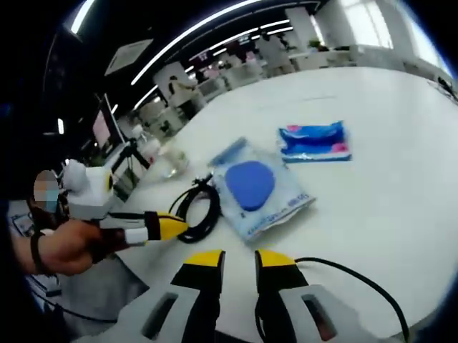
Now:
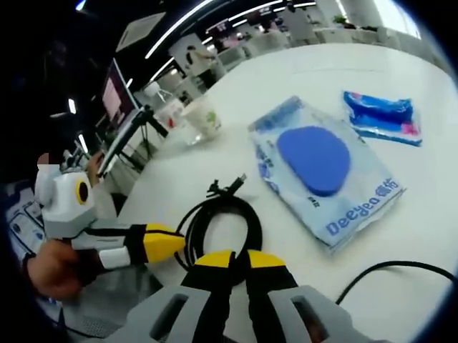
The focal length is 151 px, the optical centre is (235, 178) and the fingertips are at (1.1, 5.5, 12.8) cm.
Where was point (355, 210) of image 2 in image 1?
[267, 218]
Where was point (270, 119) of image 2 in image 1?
[222, 158]
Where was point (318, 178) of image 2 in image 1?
[247, 198]
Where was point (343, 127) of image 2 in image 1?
[274, 159]
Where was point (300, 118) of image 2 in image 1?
[244, 155]
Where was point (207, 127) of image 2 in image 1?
[179, 163]
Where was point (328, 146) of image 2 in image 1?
[259, 175]
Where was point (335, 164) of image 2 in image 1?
[261, 188]
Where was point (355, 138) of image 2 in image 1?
[281, 166]
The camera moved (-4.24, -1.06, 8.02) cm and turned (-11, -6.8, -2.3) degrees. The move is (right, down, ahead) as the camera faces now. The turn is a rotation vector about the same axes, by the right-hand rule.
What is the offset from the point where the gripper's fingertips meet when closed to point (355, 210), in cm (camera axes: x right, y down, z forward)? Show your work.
Same point in image 1: (267, 218)
Lens distortion: too large to triangulate
Depth ≈ 9.5 cm
Right of the camera ≈ 10.1 cm
Down from the camera ≈ 2.7 cm
Offset = (right, down, depth) - fingertips = (10.1, 2.7, 9.5) - (1.1, 5.5, 12.8) = (9.0, -2.8, -3.3) cm
Between the fingers? no
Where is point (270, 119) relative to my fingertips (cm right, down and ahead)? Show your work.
Same point in image 1: (222, 158)
Lens distortion: too large to triangulate
Depth ≈ 21.9 cm
Right of the camera ≈ 5.4 cm
Down from the camera ≈ -9.2 cm
Offset = (right, down, depth) - fingertips = (5.4, -9.2, 21.9) - (1.1, 5.5, 12.8) = (4.3, -14.7, 9.1) cm
Between the fingers? no
